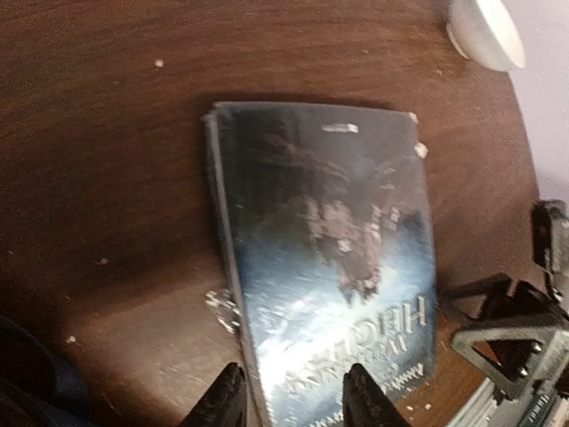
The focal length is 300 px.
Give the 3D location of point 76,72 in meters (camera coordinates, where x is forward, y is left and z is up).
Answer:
(0.122, 0.119, 0.083)

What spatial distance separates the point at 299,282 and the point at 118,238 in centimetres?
9.8

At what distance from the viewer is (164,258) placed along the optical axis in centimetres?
14.6

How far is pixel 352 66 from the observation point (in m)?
0.205

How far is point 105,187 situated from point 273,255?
95 mm

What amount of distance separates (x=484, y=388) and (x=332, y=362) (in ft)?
1.005

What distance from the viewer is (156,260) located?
0.144 m

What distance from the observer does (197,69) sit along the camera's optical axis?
154 millimetres

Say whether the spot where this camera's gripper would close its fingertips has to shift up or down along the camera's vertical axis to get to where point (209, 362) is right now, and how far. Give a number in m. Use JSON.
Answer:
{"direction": "down", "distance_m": 0.027}

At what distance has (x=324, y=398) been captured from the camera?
16.3 centimetres

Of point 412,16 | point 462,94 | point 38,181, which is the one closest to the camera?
point 38,181

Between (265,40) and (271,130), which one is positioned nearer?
(271,130)

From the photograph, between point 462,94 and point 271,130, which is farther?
point 462,94

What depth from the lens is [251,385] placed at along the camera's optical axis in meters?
0.152

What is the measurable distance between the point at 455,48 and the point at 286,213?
1.032 feet

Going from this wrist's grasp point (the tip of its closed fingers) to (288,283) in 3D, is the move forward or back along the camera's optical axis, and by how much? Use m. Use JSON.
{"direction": "forward", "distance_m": 0.061}

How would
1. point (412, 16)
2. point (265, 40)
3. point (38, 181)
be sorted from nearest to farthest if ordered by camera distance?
point (38, 181) < point (265, 40) < point (412, 16)

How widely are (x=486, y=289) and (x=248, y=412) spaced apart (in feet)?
0.721

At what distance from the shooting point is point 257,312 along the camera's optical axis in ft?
0.479

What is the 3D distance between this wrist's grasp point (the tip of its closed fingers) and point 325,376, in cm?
8.3

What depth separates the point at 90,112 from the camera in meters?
0.127

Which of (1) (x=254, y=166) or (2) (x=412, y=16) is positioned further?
(2) (x=412, y=16)

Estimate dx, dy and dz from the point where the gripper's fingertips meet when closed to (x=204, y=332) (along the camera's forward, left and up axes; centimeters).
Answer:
(6.1, 5.0, -0.8)

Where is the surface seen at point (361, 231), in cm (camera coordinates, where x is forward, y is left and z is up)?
(17.5, -4.1, -0.5)

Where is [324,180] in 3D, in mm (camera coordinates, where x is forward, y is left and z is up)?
(165, -18, 24)

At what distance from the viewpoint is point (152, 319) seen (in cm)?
14.2

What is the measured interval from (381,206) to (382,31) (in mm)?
169
